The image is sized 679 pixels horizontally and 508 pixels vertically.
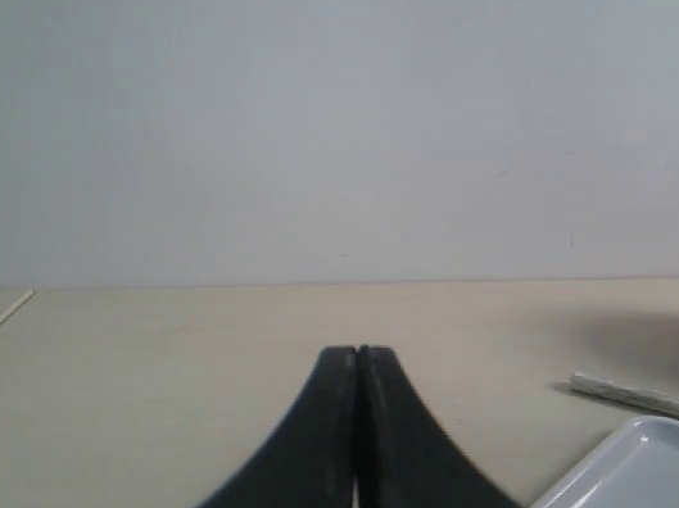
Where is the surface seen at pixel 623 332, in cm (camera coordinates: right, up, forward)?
(26.9, -7.5, 60.0)

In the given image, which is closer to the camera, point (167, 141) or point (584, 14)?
point (584, 14)

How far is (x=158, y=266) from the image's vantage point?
2.366ft

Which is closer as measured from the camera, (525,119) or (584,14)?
(584,14)

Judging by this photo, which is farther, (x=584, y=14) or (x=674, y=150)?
(x=674, y=150)

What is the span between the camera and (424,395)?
1.696 feet

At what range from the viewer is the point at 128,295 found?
72.0 centimetres

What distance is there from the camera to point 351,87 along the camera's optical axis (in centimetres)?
63.1

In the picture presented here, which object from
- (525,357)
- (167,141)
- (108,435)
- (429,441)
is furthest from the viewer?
(167,141)

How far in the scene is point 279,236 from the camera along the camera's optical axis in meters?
0.702

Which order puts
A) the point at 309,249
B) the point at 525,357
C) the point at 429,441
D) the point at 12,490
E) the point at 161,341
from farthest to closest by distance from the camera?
the point at 309,249 → the point at 161,341 → the point at 525,357 → the point at 12,490 → the point at 429,441

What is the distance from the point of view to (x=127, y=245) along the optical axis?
2.334 ft

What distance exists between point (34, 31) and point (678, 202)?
681 mm

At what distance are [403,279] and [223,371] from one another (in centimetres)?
24.5

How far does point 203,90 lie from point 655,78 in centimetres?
45.2

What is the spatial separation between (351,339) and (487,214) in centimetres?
21.0

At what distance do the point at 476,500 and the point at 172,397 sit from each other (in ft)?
1.622

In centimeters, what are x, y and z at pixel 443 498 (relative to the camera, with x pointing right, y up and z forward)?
(1.2, -2.7, 7.1)

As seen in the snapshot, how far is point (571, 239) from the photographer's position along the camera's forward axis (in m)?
0.694

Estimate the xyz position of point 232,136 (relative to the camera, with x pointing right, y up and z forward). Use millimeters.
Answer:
(-111, 122, 655)

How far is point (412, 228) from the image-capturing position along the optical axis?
694mm

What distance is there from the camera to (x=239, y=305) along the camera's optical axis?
684 millimetres

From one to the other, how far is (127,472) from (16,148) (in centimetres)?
38.8
